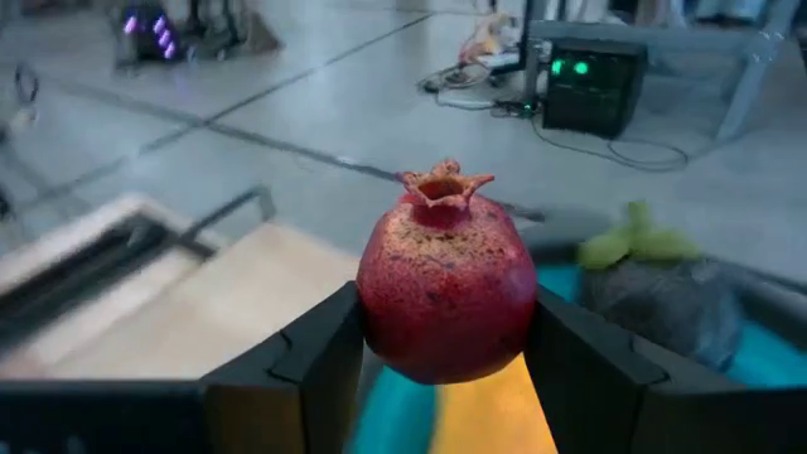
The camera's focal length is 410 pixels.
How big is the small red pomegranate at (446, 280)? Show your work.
Actual span ≈ 4.8 cm
Edge pixels: (428, 173), (463, 381)
Apparent span = sqrt((463 - 428)^2 + (381 - 173)^2) = 211 px
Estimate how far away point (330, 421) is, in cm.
7.5
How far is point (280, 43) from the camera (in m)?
4.237
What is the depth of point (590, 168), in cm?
209.5
